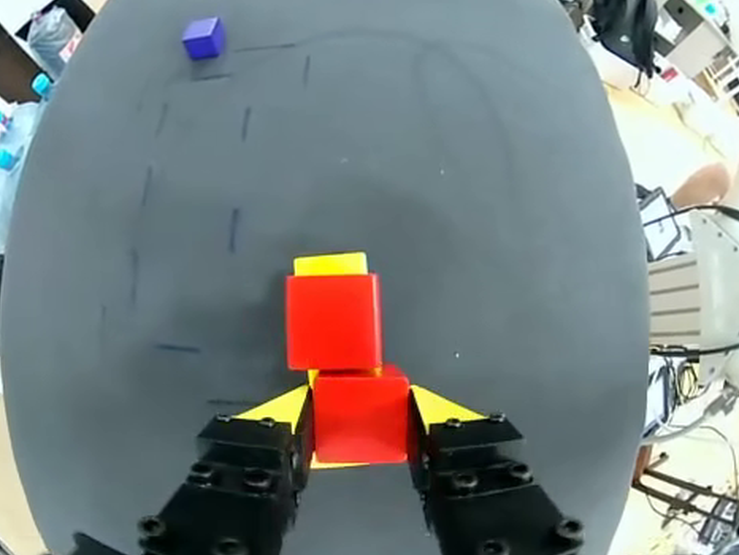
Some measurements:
What would you say the width of the red cube at <332, 311> is?
A. 3 cm B. 5 cm C. 7 cm
A
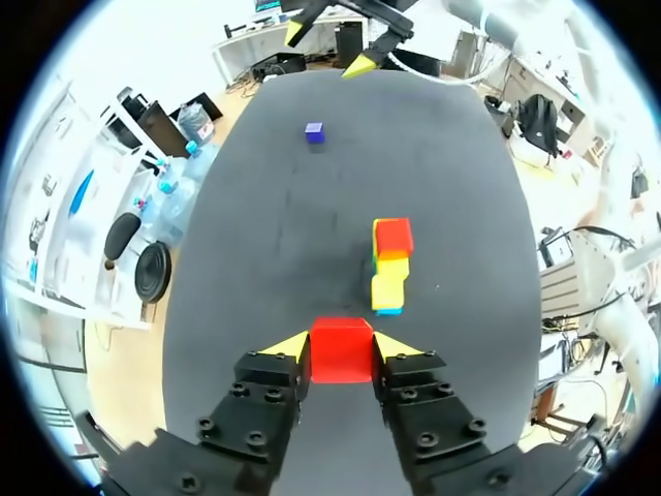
What would you say the width of the yellow cube at <386, 288> is?
A. 3 cm B. 2 cm
A
